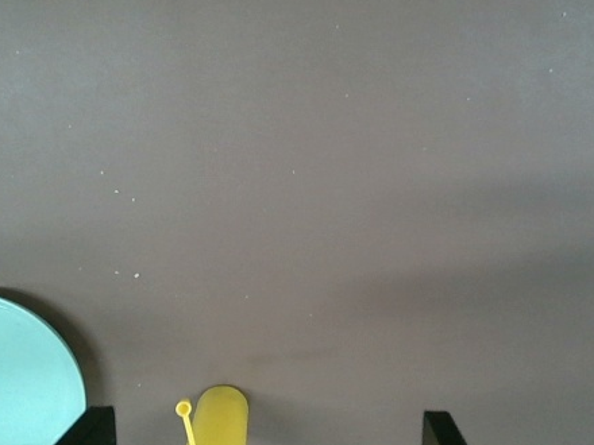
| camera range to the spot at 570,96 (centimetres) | 43.9 |
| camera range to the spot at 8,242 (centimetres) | 46.8 |
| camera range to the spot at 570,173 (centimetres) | 45.0 |
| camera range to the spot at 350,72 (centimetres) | 43.8 |
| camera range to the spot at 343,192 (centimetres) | 45.5 |
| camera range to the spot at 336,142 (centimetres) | 44.8 |
